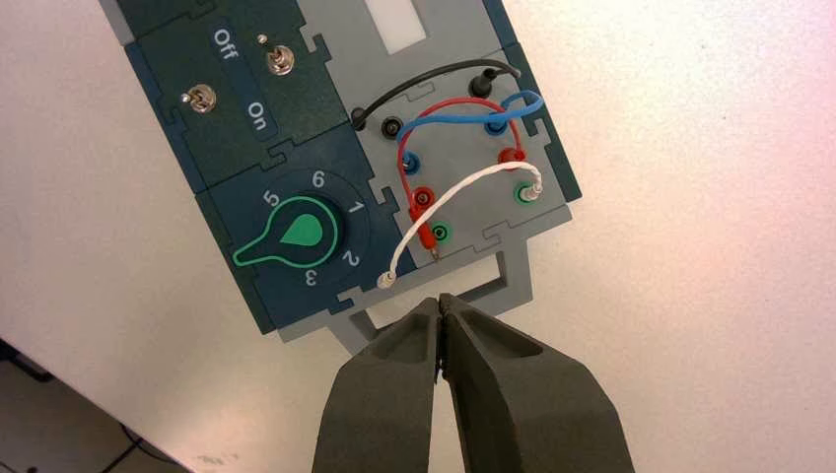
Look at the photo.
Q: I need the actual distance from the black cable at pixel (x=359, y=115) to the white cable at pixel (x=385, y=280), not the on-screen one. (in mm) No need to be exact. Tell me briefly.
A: 99 millimetres
